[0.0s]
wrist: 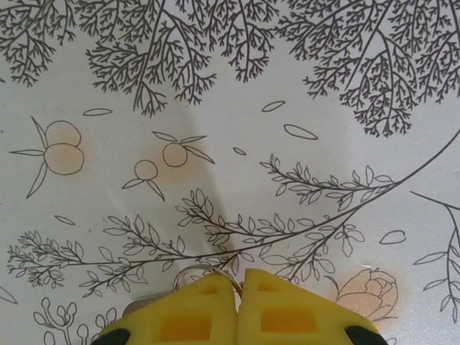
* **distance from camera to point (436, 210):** 9.1 centimeters
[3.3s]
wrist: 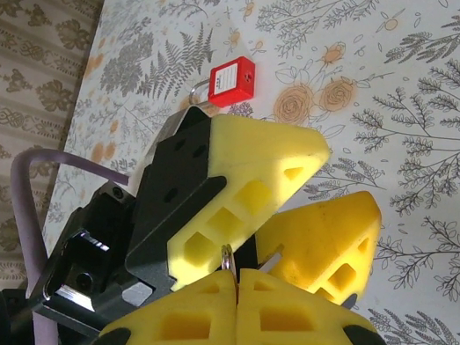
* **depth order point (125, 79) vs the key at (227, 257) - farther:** point (125, 79)
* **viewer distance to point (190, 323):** 7.3 centimeters
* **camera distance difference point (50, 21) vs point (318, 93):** 40.7 centimeters
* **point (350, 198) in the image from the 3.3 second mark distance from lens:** 13.8 centimeters
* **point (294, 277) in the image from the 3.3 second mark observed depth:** 13.3 centimeters
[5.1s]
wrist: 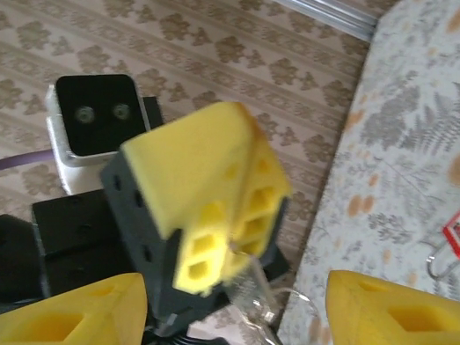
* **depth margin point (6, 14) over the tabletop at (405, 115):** 22.9 centimeters
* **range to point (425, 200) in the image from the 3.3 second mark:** 21.3 centimeters
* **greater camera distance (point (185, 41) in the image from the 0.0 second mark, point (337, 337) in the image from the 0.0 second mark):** point (185, 41) in the image from the 0.0 second mark
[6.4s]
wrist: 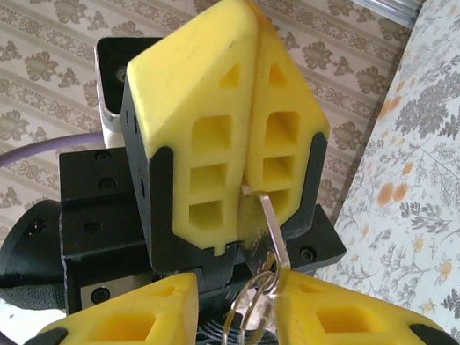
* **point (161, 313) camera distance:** 7.1 centimeters
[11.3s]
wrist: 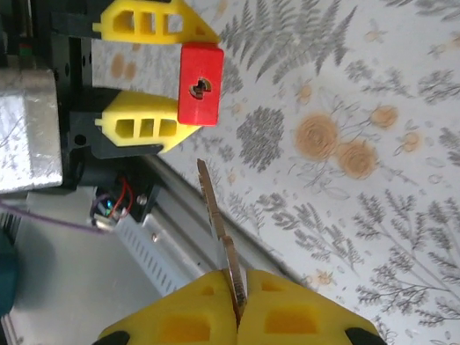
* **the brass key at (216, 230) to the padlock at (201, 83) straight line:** 9.8 centimeters
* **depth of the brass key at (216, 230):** 9.0 centimeters
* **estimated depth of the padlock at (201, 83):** 16.8 centimeters
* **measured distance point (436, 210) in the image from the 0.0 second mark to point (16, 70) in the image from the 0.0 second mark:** 11.7 centimeters
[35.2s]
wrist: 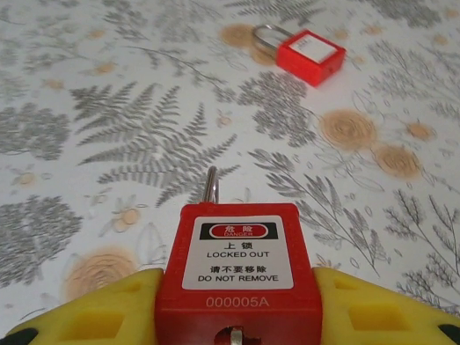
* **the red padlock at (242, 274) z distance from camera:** 8.5 centimeters
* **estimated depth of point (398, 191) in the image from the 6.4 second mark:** 50.6 centimeters
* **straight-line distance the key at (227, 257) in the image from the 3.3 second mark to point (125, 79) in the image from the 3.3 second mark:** 49.5 centimeters
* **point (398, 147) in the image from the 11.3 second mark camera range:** 24.8 centimeters
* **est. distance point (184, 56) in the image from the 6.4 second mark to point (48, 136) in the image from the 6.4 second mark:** 75.4 centimeters
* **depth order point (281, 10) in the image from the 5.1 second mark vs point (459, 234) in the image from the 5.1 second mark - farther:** point (281, 10) in the image from the 5.1 second mark
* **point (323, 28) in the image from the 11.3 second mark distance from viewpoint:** 29.2 centimeters
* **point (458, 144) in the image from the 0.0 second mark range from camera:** 8.7 centimeters
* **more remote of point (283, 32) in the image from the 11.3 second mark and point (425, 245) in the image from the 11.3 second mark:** point (283, 32) in the image from the 11.3 second mark
